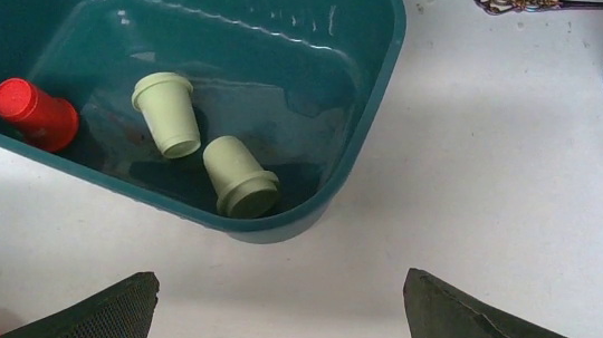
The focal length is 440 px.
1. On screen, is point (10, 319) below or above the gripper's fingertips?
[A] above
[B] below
B
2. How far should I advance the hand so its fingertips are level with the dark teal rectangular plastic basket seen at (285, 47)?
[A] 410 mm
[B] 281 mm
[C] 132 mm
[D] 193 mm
D
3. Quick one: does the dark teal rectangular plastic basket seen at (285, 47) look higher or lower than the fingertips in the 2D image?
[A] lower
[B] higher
B
